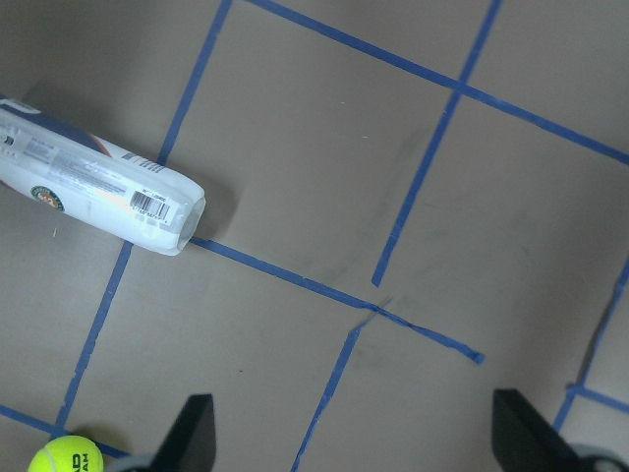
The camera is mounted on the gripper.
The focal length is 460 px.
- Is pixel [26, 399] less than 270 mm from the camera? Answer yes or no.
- No
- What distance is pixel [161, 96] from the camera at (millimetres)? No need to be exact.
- Roughly 458 mm
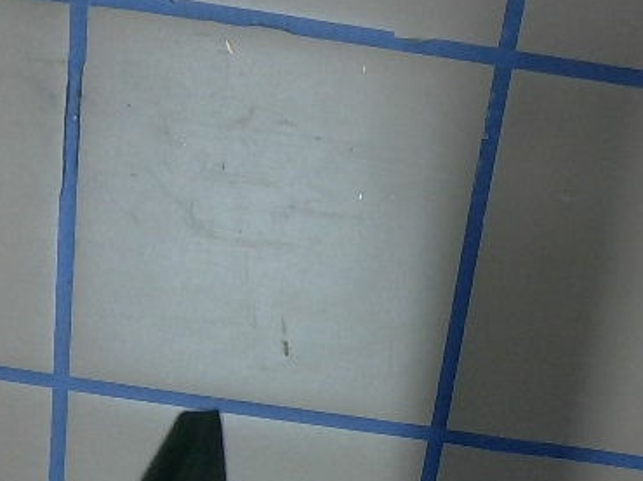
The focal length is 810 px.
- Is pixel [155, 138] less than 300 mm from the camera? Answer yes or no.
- No
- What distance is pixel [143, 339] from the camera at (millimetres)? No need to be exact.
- Roughly 517 mm
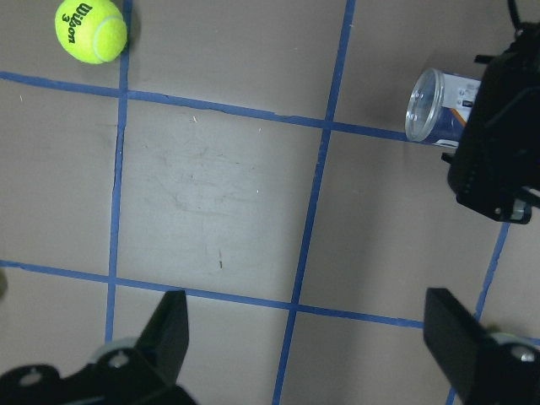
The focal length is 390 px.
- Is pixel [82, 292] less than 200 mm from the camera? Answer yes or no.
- No
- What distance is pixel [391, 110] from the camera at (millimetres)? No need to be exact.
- Roughly 466 mm
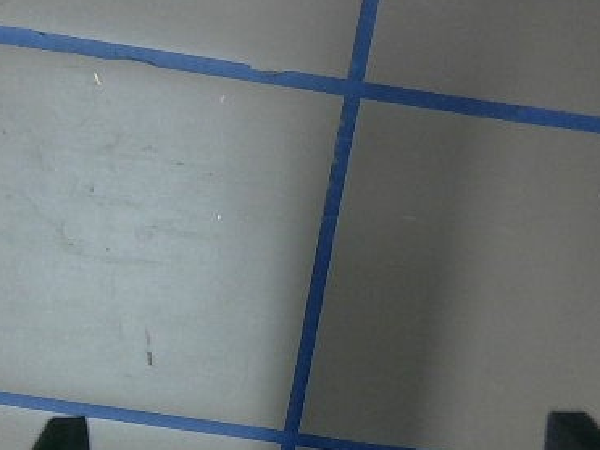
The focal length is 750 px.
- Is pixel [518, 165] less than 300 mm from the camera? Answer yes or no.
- No
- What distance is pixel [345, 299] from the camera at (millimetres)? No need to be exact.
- Roughly 495 mm
